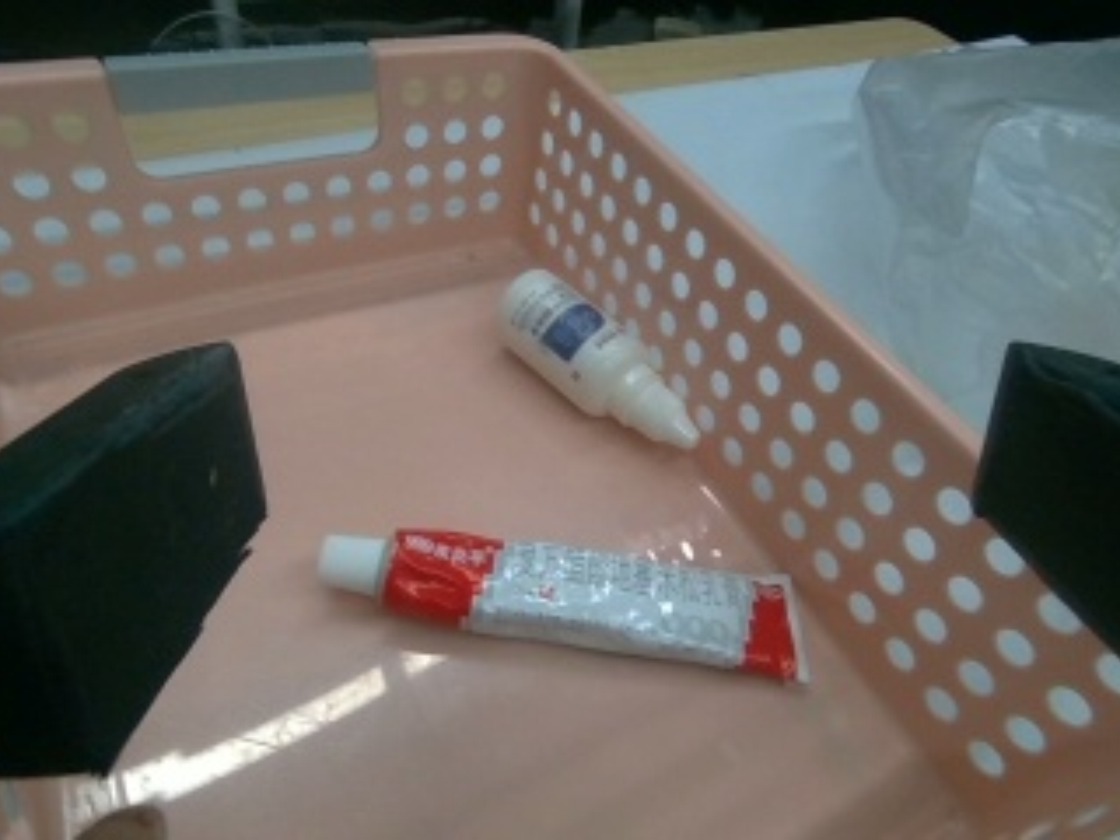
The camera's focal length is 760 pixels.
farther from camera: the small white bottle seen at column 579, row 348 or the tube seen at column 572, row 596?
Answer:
The small white bottle is the farther one.
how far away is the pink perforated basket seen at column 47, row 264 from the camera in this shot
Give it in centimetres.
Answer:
23.5 cm.
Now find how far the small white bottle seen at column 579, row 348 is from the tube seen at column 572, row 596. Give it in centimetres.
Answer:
Approximately 8.5 cm.
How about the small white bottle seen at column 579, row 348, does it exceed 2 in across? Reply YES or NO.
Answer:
NO.
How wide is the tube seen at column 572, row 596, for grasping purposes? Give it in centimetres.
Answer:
I'd put it at 2.5 cm.
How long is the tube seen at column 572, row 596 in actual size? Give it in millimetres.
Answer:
That's around 135 mm.
